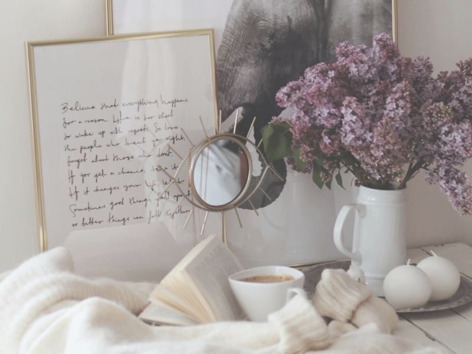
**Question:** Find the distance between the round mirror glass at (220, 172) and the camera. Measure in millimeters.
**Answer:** Maybe 1069 millimeters.

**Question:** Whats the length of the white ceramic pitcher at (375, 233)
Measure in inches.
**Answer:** 6.8 inches.

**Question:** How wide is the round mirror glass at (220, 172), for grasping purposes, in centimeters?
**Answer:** Somewhere near 11.6 centimeters.

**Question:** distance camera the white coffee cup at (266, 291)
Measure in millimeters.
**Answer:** 864 millimeters from the camera.

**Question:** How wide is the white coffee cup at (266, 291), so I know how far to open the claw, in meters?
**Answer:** That'd be about 0.097 meters.

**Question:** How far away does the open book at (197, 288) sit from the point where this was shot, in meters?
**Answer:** About 0.863 meters from the camera.

